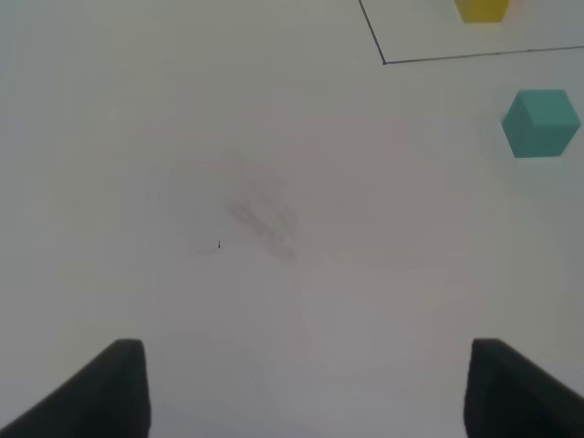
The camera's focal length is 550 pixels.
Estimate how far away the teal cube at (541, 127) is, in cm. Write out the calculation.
Physical size ≈ 5.5 cm
Edges: (541, 89), (541, 156)
Size in pixels = 156 − 89 = 67 px
Depth = focal length × physical size / size in pixels = 550 × 5.5 / 67 = 45.1 cm
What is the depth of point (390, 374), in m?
0.359
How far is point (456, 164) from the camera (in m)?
0.466
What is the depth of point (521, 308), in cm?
39.3
